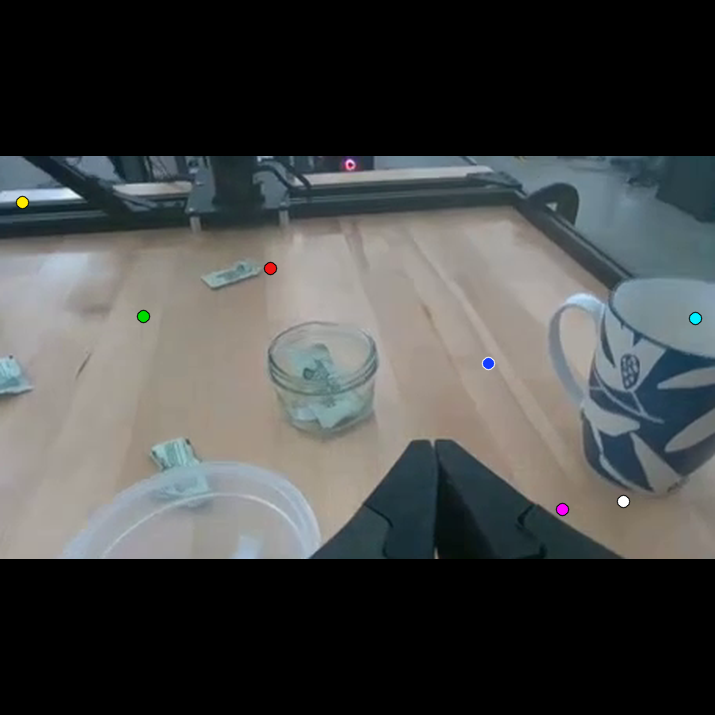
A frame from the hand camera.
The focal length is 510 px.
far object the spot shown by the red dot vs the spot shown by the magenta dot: spot shown by the red dot
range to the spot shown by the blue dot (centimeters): 40.7
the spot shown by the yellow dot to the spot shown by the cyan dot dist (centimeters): 75.5
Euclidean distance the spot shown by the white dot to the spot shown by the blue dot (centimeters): 15.2
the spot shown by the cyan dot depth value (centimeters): 27.0
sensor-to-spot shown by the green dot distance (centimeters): 48.0
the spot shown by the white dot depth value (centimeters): 28.9
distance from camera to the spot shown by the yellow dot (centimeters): 68.1
